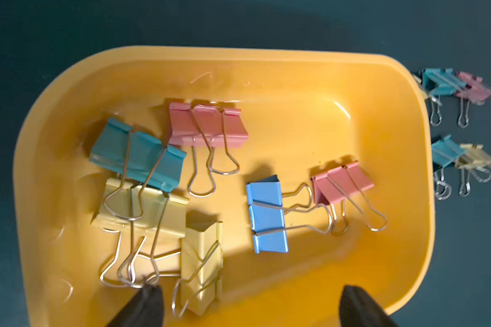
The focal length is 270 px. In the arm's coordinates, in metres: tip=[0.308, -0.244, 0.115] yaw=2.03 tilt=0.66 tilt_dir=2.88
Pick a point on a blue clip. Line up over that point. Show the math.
Blue clip: at (266, 218)
Where the gripper would land: (191, 234)
Offset right in the image ≈ 0.055 m
Offset up in the image ≈ 0.004 m
Image right, in the arm's axes = (cos(yaw), sin(yaw)) = (cos(2.03), sin(2.03)) = (-0.443, 0.896)
Image up, in the arm's axes = (-sin(yaw), cos(yaw)) = (-0.896, -0.443)
Move = offset right · image right + offset up · image up = 0.055 · (-0.443, 0.896) + 0.004 · (-0.896, -0.443) = (-0.028, 0.048) m
Goal = tip + move = (0.308, -0.244) + (-0.028, 0.048) = (0.280, -0.196) m
Distance to move = √((-0.028)² + 0.048²) = 0.056 m
Lined up to begin with (within 0.02 m)? 0.056 ≥ 0.02, so no
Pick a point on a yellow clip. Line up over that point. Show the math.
Yellow clip: at (201, 265)
Where the gripper would land: (191, 234)
Offset right in the image ≈ 0.005 m
Offset up in the image ≈ -0.018 m
Image right, in the arm's axes = (cos(yaw), sin(yaw)) = (cos(2.03), sin(2.03)) = (-0.443, 0.896)
Image up, in the arm's axes = (-sin(yaw), cos(yaw)) = (-0.896, -0.443)
Move = offset right · image right + offset up · image up = 0.005 · (-0.443, 0.896) + (-0.018) · (-0.896, -0.443) = (0.014, 0.012) m
Goal = tip + move = (0.308, -0.244) + (0.014, 0.012) = (0.322, -0.232) m
Distance to move = √(0.014² + 0.012²) = 0.018 m
Lined up to begin with (within 0.02 m)? 0.018 < 0.02, so yes
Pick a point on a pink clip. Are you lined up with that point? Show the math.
Pink clip: at (208, 124)
Where the gripper would land: (191, 234)
Offset right in the image ≈ 0.011 m
Offset up in the image ≈ 0.066 m
Image right, in the arm's axes = (cos(yaw), sin(yaw)) = (cos(2.03), sin(2.03)) = (-0.443, 0.896)
Image up, in the arm's axes = (-sin(yaw), cos(yaw)) = (-0.896, -0.443)
Move = offset right · image right + offset up · image up = 0.011 · (-0.443, 0.896) + 0.066 · (-0.896, -0.443) = (-0.064, -0.019) m
Goal = tip + move = (0.308, -0.244) + (-0.064, -0.019) = (0.244, -0.263) m
Distance to move = √((-0.064)² + (-0.019)²) = 0.067 m
Lined up (within 0.02 m)? 0.067 ≥ 0.02, so no
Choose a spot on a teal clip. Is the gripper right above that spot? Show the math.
Teal clip: at (136, 158)
Where the gripper would land: (191, 234)
Offset right in the image ≈ -0.032 m
Offset up in the image ≈ 0.045 m
Image right, in the arm's axes = (cos(yaw), sin(yaw)) = (cos(2.03), sin(2.03)) = (-0.443, 0.896)
Image up, in the arm's axes = (-sin(yaw), cos(yaw)) = (-0.896, -0.443)
Move = offset right · image right + offset up · image up = -0.032 · (-0.443, 0.896) + 0.045 · (-0.896, -0.443) = (-0.026, -0.049) m
Goal = tip + move = (0.308, -0.244) + (-0.026, -0.049) = (0.282, -0.293) m
Distance to move = √((-0.026)² + (-0.049)²) = 0.055 m
Lined up (within 0.02 m)? 0.055 ≥ 0.02, so no
